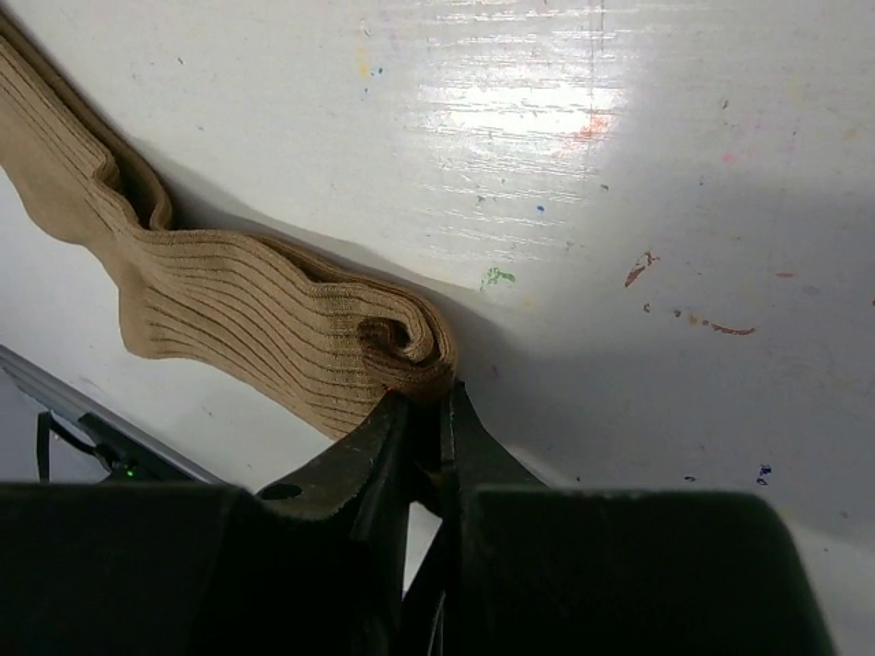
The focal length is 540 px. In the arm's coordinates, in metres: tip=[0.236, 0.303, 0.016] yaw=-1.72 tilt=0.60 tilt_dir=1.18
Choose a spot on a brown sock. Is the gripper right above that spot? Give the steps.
Brown sock: at (320, 335)
Where the gripper would land: (440, 379)
Offset right in the image ≈ -0.033 m
Offset up in the image ≈ 0.009 m
Image right, in the arm's axes = (cos(yaw), sin(yaw)) = (cos(-1.72), sin(-1.72)) = (-0.149, -0.989)
Image up, in the arm's axes = (-sin(yaw), cos(yaw)) = (0.989, -0.149)
Move = offset right × image right + offset up × image up = -0.033 × (-0.149, -0.989) + 0.009 × (0.989, -0.149) = (0.014, 0.031) m
New position = tip + move = (0.236, 0.303) + (0.014, 0.031) = (0.250, 0.334) m
Distance to move = √(0.014² + 0.031²) = 0.034 m
Lined up (within 0.02 m)? 0.034 ≥ 0.02, so no
